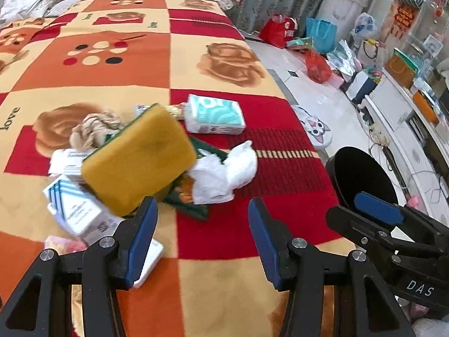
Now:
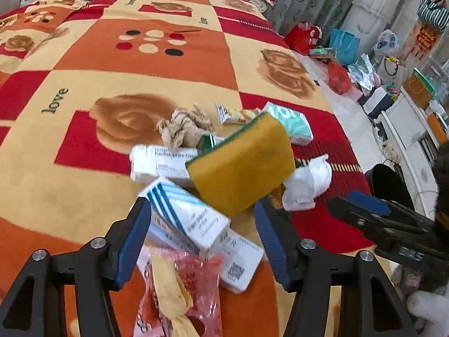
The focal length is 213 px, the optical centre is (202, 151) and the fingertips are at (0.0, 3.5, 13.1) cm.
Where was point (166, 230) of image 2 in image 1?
[61, 220]
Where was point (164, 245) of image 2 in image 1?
[67, 235]
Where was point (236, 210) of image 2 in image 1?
[130, 204]
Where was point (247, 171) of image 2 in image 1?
[130, 164]
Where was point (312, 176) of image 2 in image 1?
[224, 166]
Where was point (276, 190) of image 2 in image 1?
[184, 183]
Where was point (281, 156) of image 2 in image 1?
[172, 147]
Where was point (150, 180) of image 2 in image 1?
[55, 178]
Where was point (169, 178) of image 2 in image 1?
[68, 175]
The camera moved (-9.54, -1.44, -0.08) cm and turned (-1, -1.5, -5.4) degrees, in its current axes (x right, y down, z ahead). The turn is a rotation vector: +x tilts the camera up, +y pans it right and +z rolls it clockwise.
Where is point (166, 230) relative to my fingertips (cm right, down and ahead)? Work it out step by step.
In image 1: (61, 220)
Lens distortion: too large to triangulate
Estimated depth ≈ 16.2 cm
Right of the camera ≈ -2.9 cm
Down from the camera ≈ 6.3 cm
From the fingertips = (right, down, depth) - fingertips = (-2.9, 6.3, 16.2) - (0.0, 3.5, 13.1) = (-2.9, 2.8, 3.1) cm
Between the fingers? no
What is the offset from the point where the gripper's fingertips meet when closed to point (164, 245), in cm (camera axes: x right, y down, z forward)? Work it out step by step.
In image 1: (67, 235)
Lens distortion: too large to triangulate
Estimated depth ≈ 16.9 cm
Right of the camera ≈ -3.3 cm
Down from the camera ≈ 8.1 cm
From the fingertips = (right, down, depth) - fingertips = (-3.3, 8.1, 16.9) - (0.0, 3.5, 13.1) = (-3.3, 4.6, 3.8) cm
Between the fingers? no
